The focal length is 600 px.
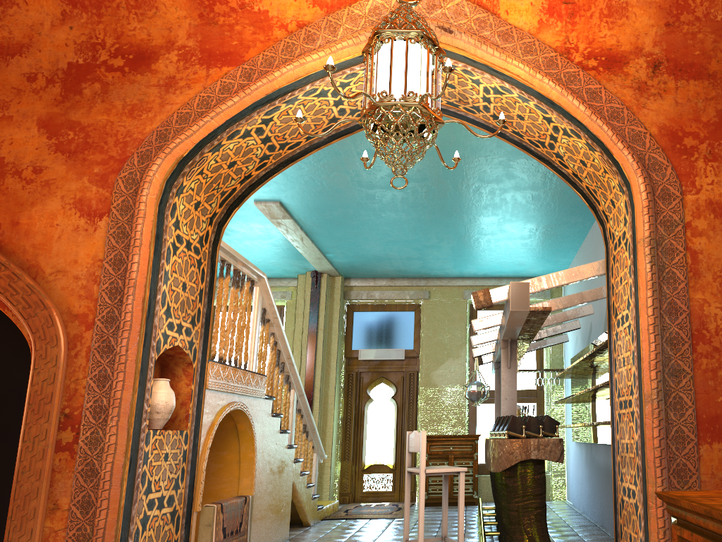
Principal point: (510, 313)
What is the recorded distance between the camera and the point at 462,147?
6.73 meters

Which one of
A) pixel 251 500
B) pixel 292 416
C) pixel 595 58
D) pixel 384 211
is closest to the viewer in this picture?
pixel 595 58

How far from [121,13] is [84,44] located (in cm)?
36

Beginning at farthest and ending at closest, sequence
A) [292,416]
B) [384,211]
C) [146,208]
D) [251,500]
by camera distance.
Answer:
1. [384,211]
2. [292,416]
3. [251,500]
4. [146,208]

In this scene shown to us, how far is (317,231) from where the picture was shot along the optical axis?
9434mm

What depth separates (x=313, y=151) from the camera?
571 cm

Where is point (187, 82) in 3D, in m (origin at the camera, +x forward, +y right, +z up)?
(4.59, -2.47, 1.77)

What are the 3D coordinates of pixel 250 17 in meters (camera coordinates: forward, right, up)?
(4.66, -2.02, 2.30)

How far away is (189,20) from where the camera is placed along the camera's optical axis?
4639mm

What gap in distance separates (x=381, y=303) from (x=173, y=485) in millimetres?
7737

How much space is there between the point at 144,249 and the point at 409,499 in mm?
3478

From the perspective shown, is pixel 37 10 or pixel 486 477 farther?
pixel 486 477

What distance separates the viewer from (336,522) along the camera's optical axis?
9128 millimetres

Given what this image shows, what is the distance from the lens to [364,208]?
27.9ft

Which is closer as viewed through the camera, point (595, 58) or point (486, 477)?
point (595, 58)

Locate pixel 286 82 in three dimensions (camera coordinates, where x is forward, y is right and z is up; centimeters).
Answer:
(464, -172, 178)

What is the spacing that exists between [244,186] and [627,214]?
135 inches

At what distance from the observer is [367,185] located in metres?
7.73

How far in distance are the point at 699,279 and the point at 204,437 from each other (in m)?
4.36

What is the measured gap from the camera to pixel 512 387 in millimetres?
6761

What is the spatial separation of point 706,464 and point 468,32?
372 centimetres

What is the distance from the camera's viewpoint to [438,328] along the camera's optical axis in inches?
479
